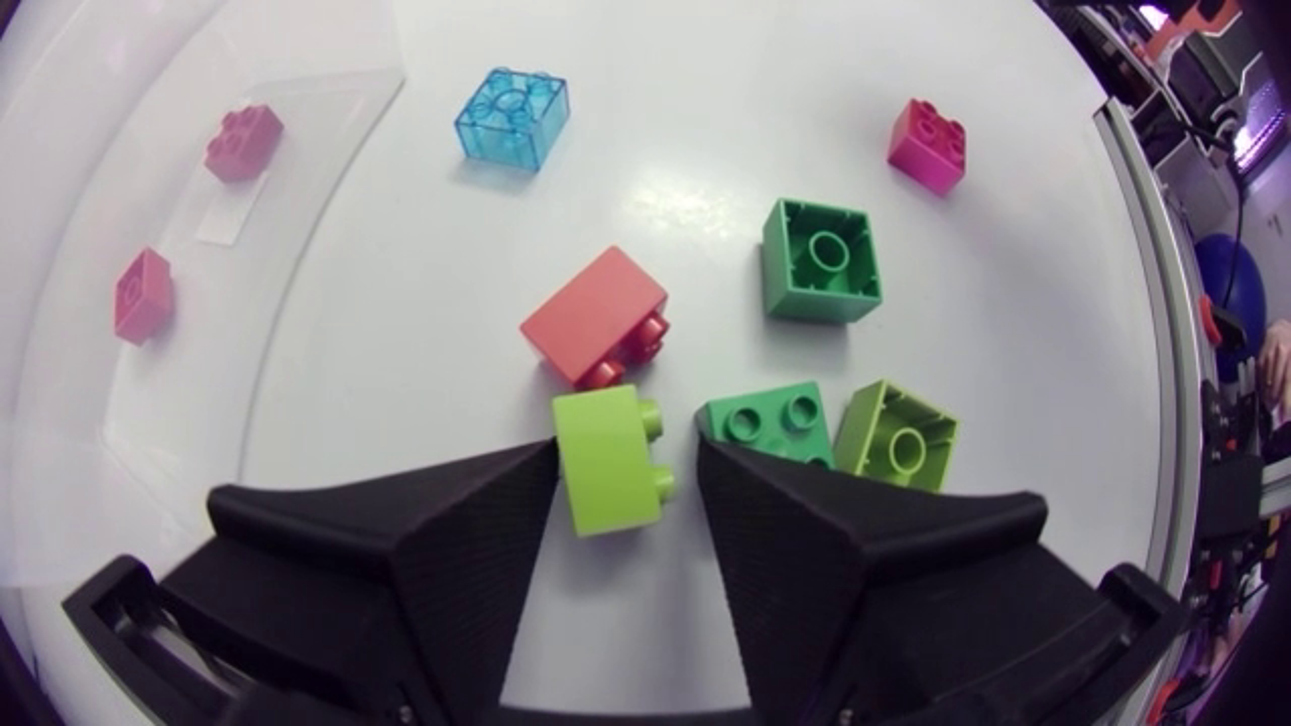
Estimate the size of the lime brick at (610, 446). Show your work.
Real span ≈ 3.1 cm
Edge pixels: (599, 390), (627, 528)
Span in the image = √((627 - 599)² + (528 - 390)²) = 141 px
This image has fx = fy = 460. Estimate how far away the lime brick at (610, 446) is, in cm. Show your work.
Depth = focal length · real span / span in the image = 460 · 3.1 / 141 = 10.1 cm
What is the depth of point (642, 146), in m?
0.161
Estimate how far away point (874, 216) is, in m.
0.156
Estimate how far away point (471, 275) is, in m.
0.143
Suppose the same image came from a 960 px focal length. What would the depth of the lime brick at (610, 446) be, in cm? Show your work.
Depth = focal length · real span / span in the image = 960 · 3.1 / 141 = 21.1 cm
